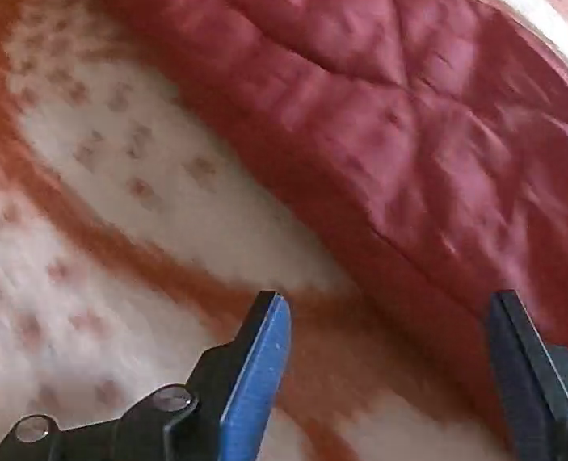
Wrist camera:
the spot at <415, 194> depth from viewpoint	152 mm
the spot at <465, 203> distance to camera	155 mm
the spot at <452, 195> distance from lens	154 mm
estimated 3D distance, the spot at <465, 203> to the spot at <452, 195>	5 mm
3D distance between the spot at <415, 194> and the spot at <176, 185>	74 mm
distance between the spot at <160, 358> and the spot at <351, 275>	67 mm
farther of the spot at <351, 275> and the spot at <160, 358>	the spot at <351, 275>
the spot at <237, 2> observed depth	142 mm
